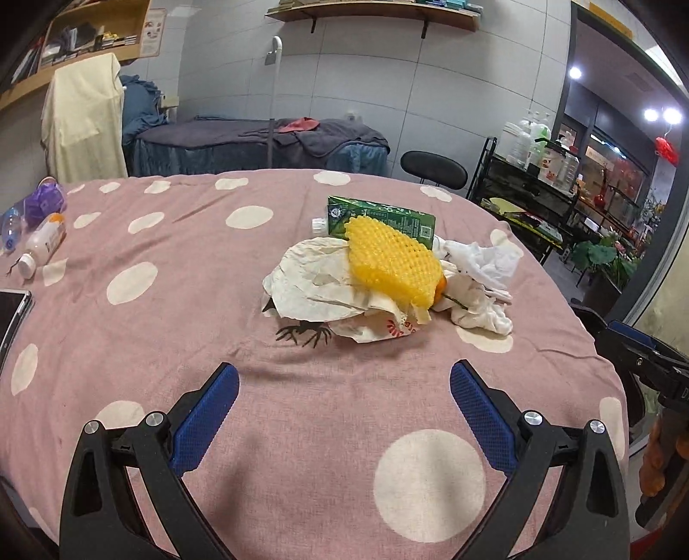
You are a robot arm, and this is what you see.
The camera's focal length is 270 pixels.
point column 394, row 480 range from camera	0.113 meters
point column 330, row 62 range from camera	1.097 meters
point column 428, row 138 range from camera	1.133 meters
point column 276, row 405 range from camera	0.144 meters
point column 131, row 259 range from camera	0.247 meters
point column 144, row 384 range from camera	0.138 meters
